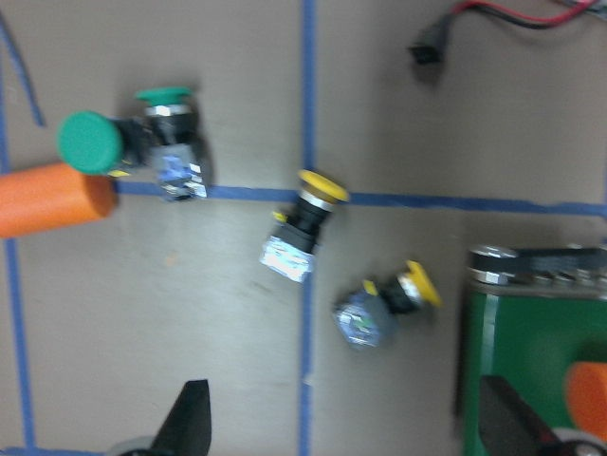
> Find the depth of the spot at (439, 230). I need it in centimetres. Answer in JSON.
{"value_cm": 35}
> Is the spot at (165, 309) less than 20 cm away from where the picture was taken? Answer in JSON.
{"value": false}
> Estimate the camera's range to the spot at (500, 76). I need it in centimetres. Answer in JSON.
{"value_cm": 33}
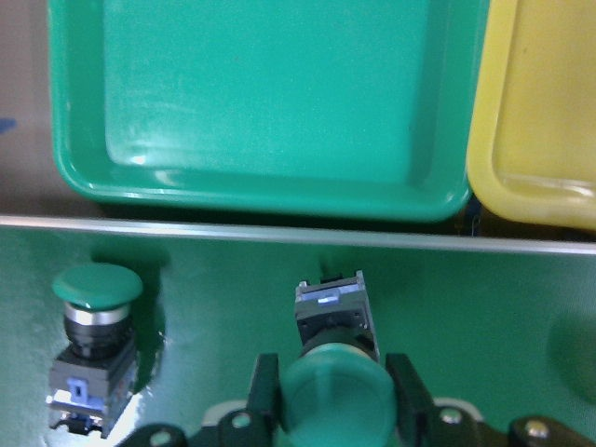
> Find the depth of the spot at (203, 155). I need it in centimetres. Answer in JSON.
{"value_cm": 28}
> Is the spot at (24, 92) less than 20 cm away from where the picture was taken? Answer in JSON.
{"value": false}
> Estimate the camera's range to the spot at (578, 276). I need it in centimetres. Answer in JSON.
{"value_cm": 22}
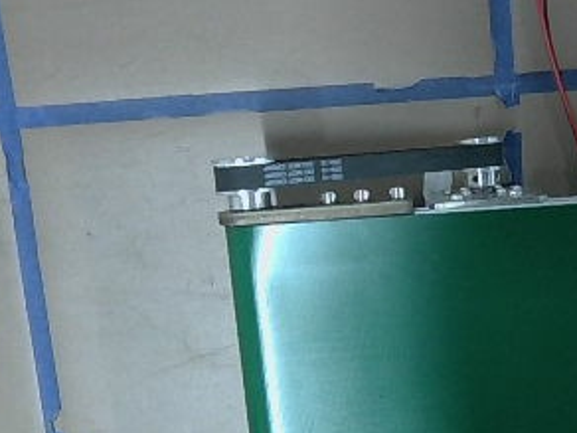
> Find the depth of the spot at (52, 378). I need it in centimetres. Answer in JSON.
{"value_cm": 48}
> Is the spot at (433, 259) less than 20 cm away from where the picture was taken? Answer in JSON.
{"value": false}
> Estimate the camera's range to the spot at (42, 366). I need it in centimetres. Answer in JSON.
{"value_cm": 48}
